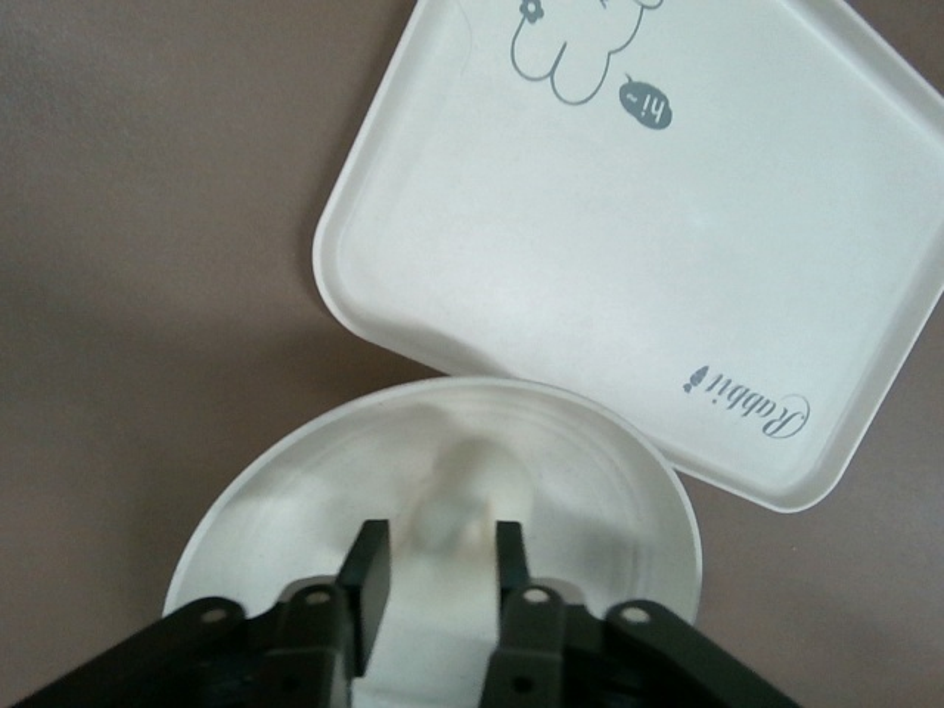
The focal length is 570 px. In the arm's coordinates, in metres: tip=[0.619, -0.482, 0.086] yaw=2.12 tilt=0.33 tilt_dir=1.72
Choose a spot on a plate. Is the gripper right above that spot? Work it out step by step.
Plate: at (444, 457)
Where the gripper would land: (407, 500)
Error right in the picture ≈ 0.014 m
Error up in the picture ≈ 0.016 m
Picture right, in the arm's axes = (cos(yaw), sin(yaw)) = (cos(2.12), sin(2.12)) = (-0.522, 0.853)
Picture up, in the arm's axes = (-sin(yaw), cos(yaw)) = (-0.853, -0.522)
Move = error right · picture right + error up · picture up = 0.014 · (-0.522, 0.853) + 0.016 · (-0.853, -0.522) = (-0.021, 0.004) m
Target = tip + move = (0.619, -0.482) + (-0.021, 0.004) = (0.598, -0.478) m
Distance to move = √((-0.021)² + 0.004²) = 0.021 m
Lined up (within 0.02 m)? 0.021 ≥ 0.02, so no
